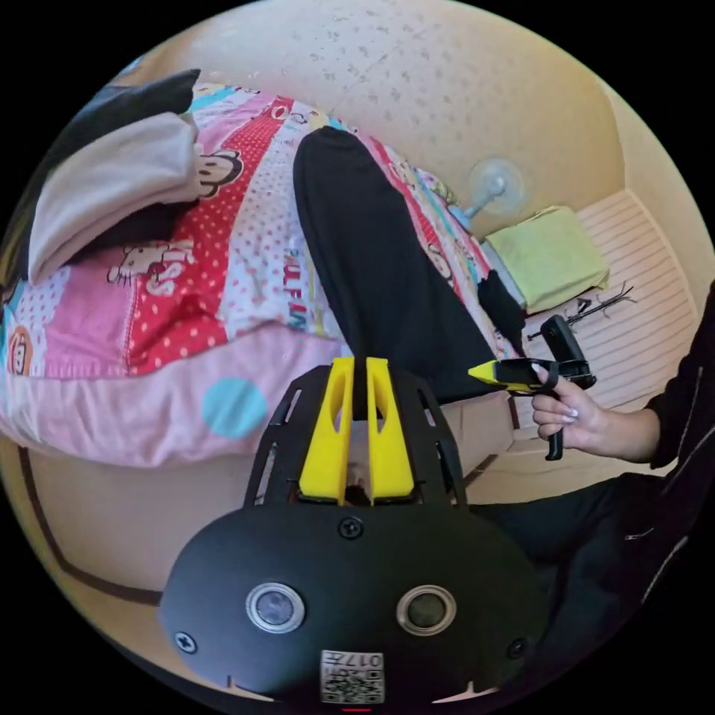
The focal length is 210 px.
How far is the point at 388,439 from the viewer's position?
7.8 centimetres

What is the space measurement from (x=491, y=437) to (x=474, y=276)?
162.9 cm

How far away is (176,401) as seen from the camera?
14.7cm

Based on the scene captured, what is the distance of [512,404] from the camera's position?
2298mm

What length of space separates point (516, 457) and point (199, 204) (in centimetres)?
216.6

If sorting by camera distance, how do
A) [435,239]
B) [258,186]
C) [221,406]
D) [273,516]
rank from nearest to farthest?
[273,516] < [221,406] < [258,186] < [435,239]

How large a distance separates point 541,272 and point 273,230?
7.819ft

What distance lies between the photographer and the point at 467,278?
747 mm

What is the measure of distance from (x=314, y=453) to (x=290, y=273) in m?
0.24

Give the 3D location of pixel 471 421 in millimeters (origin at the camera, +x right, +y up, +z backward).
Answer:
(937, -471, -1617)

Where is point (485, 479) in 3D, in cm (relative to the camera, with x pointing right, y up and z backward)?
(87.7, -79.4, -119.9)

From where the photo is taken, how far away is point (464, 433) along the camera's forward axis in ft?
4.93

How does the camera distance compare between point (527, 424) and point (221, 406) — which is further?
point (527, 424)

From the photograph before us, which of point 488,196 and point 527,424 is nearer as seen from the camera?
point 488,196

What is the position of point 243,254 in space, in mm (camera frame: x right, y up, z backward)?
(-147, 140, -221)

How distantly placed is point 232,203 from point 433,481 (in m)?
0.40

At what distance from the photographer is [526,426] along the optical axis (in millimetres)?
2160

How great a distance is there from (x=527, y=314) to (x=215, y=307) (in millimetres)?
2689

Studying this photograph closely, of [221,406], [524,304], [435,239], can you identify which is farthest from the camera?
[524,304]

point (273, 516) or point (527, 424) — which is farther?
point (527, 424)

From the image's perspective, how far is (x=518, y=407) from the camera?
2.26 meters

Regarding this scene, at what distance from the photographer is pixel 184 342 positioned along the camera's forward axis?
152 mm

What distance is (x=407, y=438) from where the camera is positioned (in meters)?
0.08
